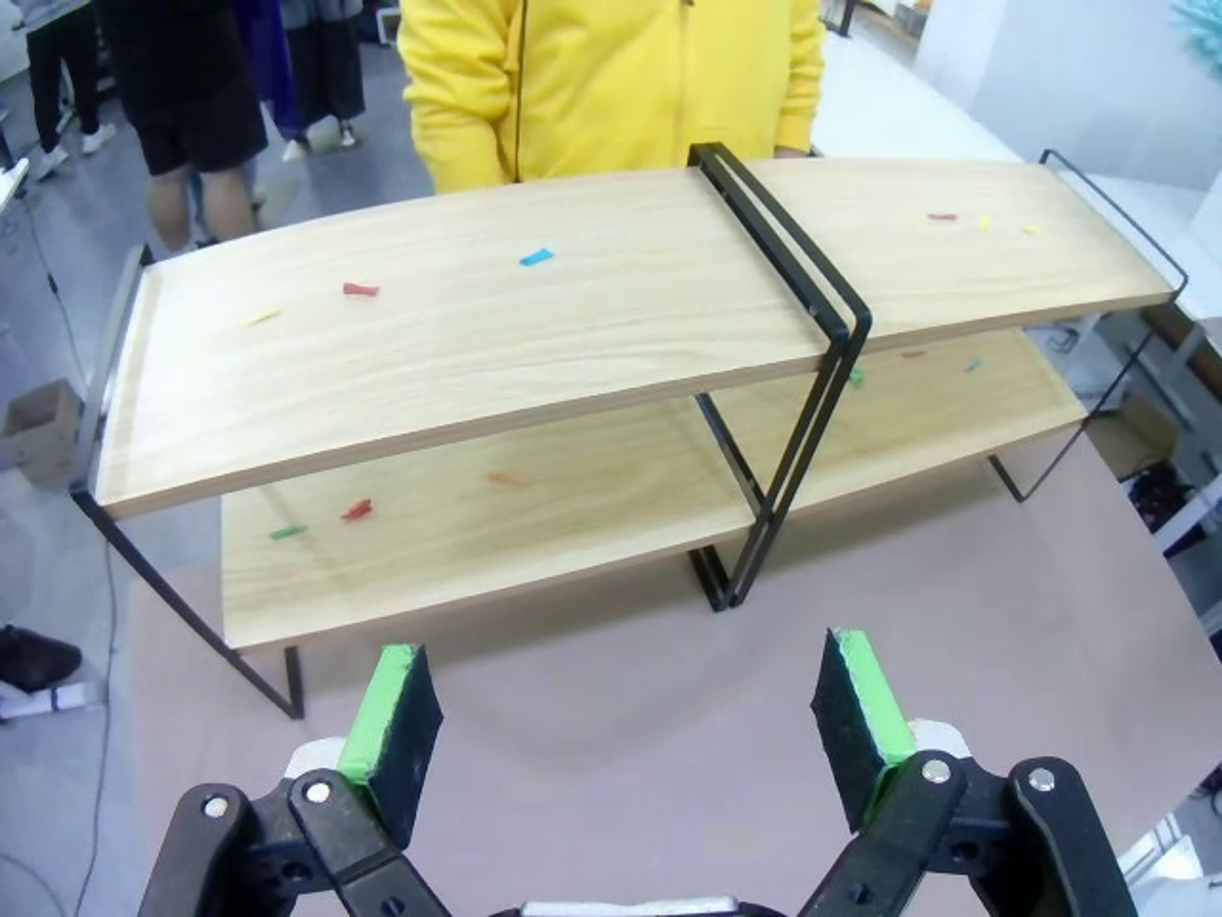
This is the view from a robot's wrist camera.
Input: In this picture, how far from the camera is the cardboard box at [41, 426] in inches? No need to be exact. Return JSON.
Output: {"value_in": 54}
